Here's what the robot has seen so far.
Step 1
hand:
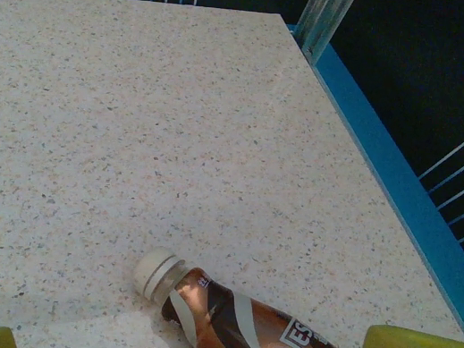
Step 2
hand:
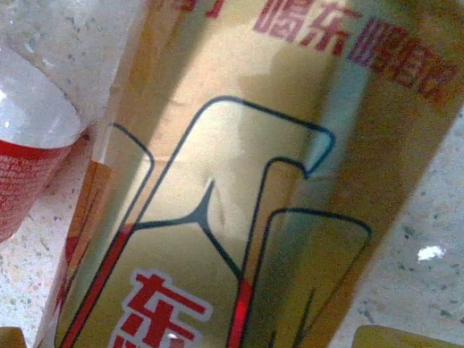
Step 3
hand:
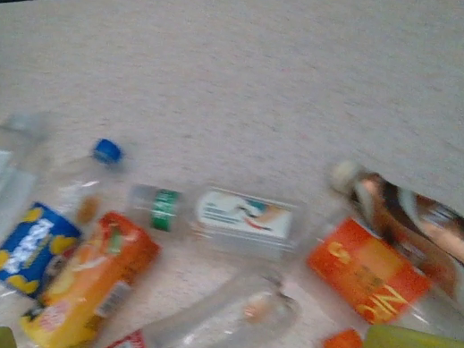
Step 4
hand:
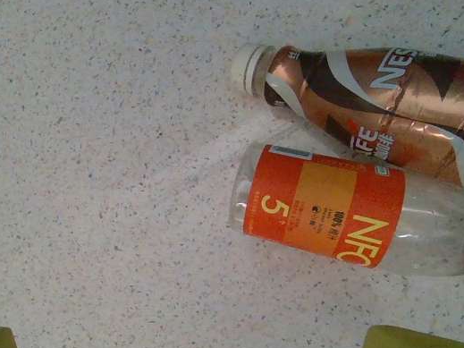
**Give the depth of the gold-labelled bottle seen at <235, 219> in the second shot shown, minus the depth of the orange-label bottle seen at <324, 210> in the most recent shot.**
-4.9 inches

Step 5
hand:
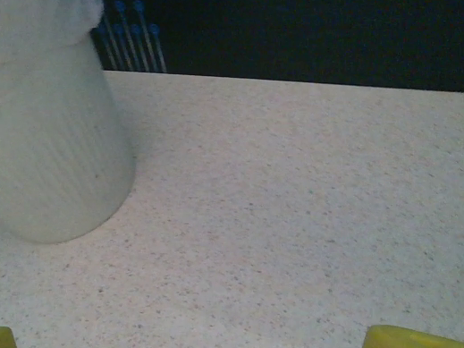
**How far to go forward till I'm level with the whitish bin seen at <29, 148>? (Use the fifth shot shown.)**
around 10.5 inches

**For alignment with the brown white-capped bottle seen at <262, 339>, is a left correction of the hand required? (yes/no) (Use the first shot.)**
no

